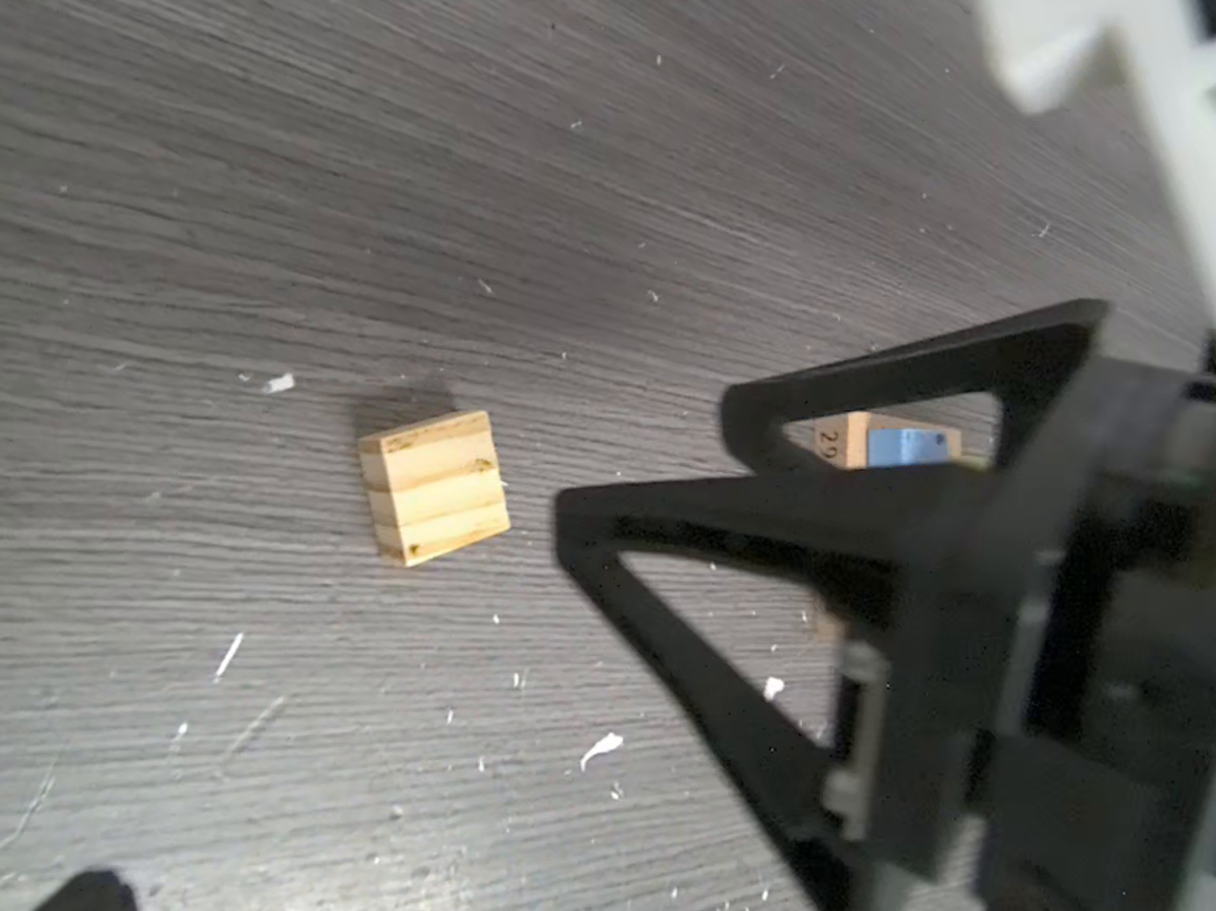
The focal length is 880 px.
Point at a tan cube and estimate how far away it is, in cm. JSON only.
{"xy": [426, 468], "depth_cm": 20.9}
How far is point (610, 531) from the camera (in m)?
0.151
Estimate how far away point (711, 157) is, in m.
0.292
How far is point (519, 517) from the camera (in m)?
0.241
